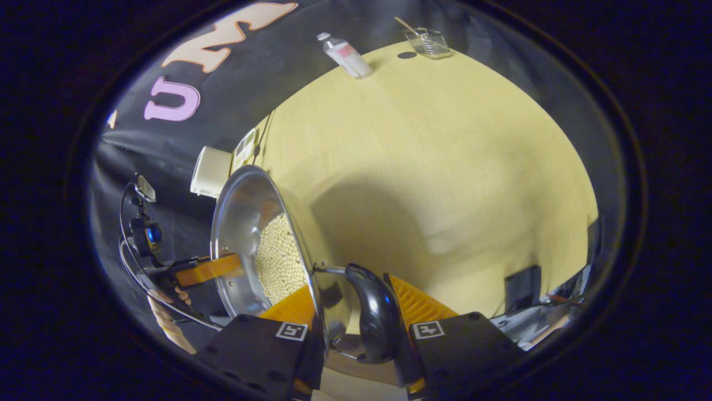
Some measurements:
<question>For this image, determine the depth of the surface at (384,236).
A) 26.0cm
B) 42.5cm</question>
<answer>A)</answer>
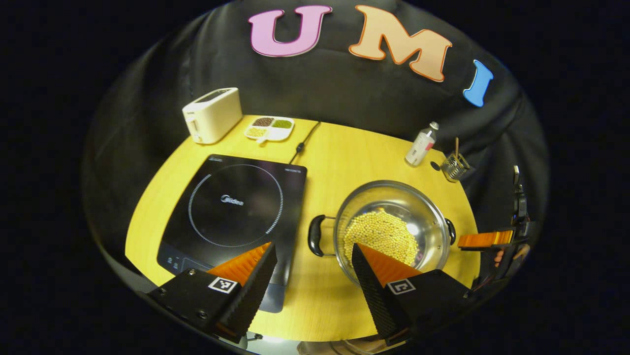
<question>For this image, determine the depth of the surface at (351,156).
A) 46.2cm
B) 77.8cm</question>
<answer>A)</answer>
